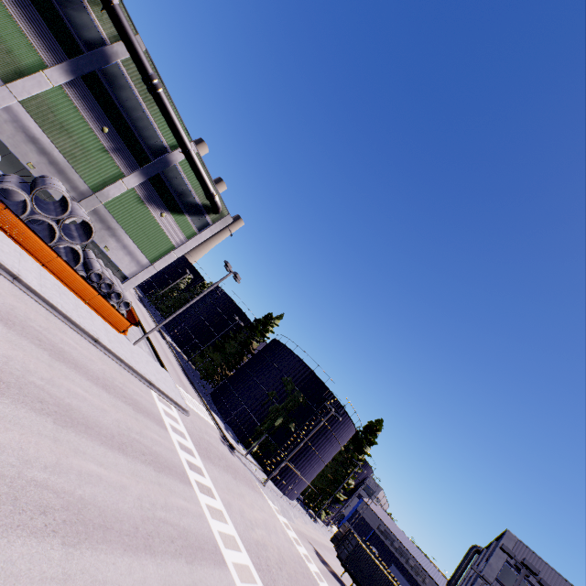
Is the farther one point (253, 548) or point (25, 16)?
point (25, 16)

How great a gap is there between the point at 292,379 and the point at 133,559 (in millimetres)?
30798

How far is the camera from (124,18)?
68.1ft

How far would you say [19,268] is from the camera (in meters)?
14.3

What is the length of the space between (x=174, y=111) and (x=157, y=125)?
202 cm

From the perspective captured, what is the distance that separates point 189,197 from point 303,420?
28.9 metres

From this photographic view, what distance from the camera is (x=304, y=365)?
127 ft

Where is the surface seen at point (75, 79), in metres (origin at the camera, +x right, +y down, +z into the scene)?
(-16.07, -15.80, 21.66)

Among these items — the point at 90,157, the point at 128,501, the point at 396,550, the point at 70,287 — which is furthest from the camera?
the point at 396,550

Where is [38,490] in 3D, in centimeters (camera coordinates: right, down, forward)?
(-590, 458, 680)

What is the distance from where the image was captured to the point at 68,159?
913 inches

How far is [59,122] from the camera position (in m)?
22.1

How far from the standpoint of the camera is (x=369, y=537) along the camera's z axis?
224ft

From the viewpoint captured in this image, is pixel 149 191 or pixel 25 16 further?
pixel 149 191

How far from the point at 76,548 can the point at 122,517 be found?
2148 mm

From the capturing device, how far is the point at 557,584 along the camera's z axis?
25.8 m

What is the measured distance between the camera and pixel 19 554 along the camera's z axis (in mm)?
5473

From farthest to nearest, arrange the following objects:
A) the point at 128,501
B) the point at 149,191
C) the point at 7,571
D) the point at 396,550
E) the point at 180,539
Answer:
the point at 396,550, the point at 149,191, the point at 180,539, the point at 128,501, the point at 7,571

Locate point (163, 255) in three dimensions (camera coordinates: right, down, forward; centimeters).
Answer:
(-1358, -398, 3072)

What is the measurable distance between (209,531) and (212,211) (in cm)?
2717

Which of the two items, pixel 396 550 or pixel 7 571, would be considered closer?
pixel 7 571

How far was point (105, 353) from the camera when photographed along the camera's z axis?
17.0 meters

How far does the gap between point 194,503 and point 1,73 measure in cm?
2899
